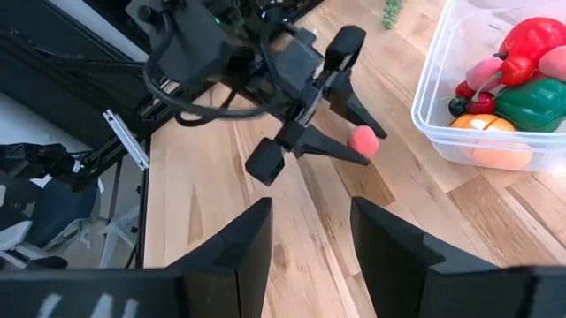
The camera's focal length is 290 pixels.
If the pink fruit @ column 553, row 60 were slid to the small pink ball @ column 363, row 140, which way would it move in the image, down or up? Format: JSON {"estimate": "down"}
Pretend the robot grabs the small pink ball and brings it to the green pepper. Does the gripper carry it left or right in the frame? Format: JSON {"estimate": "right"}
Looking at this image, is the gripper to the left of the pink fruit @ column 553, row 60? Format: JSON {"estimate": true}
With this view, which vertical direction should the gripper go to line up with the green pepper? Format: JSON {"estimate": "up"}
